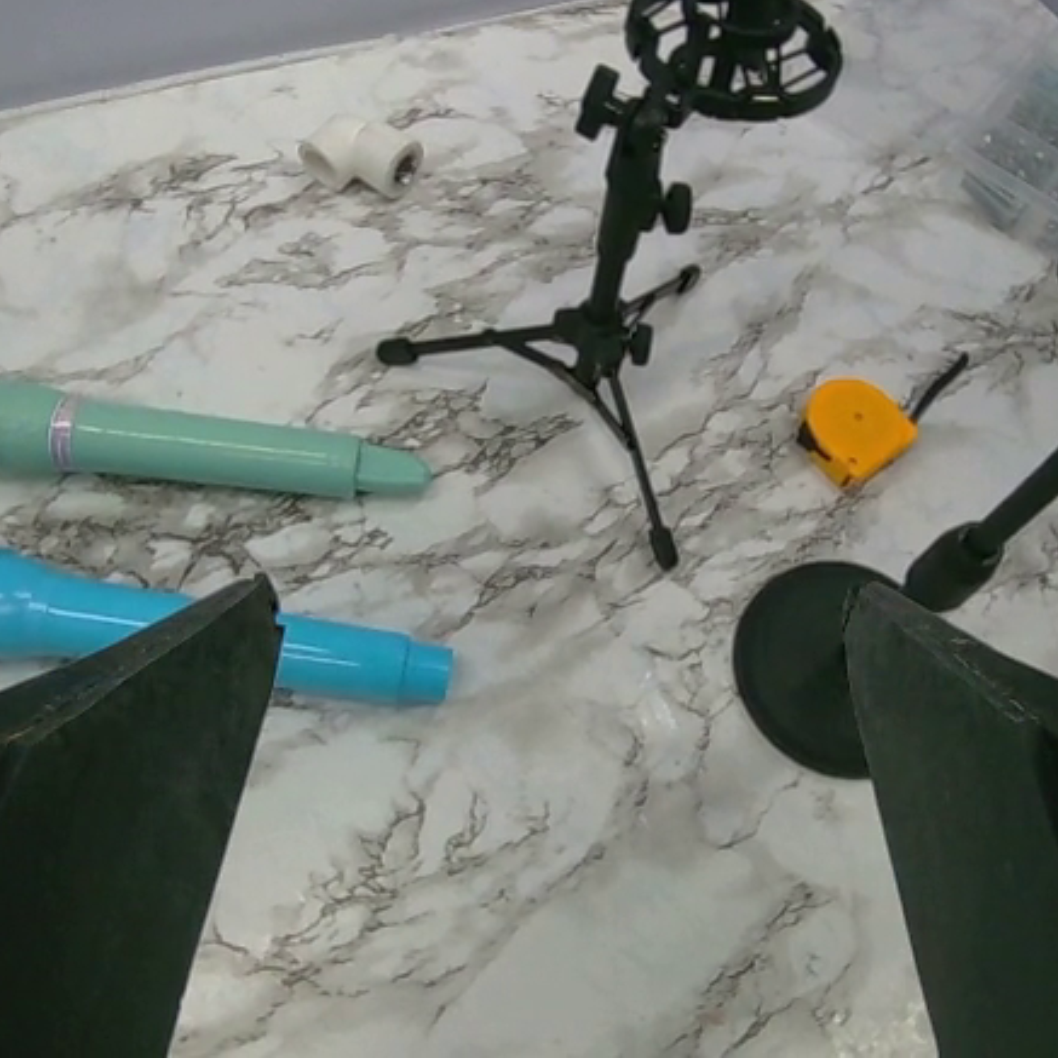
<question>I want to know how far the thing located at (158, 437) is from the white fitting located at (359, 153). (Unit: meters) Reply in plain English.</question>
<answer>About 0.215 meters apart.</answer>
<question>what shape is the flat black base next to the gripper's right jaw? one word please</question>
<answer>round</answer>
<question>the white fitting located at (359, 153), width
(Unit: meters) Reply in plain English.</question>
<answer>I'd put it at 0.036 meters.</answer>
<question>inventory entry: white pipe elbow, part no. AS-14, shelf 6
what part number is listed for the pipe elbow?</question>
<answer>the part number listed is AS-14.</answer>
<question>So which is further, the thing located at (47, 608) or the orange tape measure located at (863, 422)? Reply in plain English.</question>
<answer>the orange tape measure</answer>
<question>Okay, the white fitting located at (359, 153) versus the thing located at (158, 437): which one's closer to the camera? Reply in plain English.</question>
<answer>Looks like the thing located at (158, 437).</answer>
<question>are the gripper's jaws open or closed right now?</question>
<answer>the gripper is open, with a wide gap between its jaws.</answer>
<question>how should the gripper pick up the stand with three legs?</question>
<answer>grip its upright pole gently</answer>
